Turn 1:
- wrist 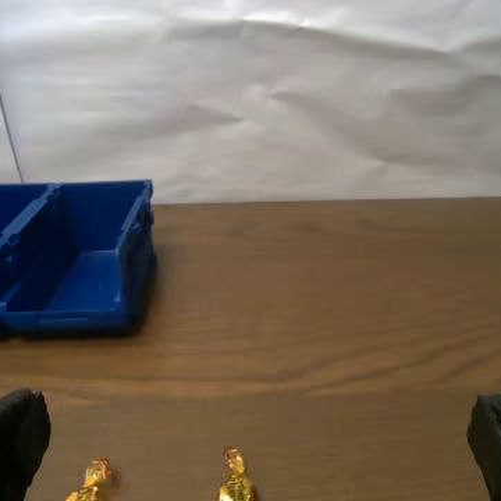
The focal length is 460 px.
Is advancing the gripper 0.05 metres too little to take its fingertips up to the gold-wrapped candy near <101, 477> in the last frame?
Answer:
yes
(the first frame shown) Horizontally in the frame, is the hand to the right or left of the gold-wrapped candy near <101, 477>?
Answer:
right
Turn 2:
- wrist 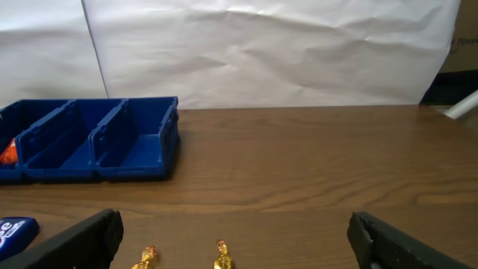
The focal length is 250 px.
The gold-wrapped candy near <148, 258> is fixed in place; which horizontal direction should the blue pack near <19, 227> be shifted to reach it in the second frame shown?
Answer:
right
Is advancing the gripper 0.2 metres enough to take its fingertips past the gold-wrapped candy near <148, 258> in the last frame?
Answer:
yes
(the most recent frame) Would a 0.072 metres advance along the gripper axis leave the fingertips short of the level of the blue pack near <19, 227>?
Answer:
yes
